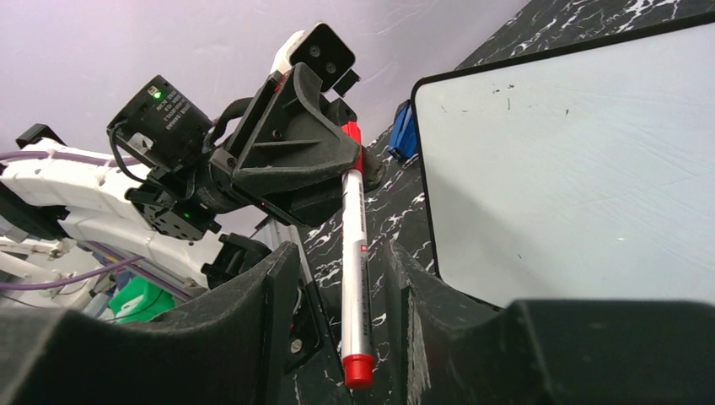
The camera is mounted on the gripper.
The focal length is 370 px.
the spot at column 486, row 253 to the spot at column 281, row 80 depth separation (cm): 6
the spot at column 140, row 49 distance from lens (cm): 60
straight-line distance the spot at column 203, row 207 to the spot at column 140, row 49 (cm): 44
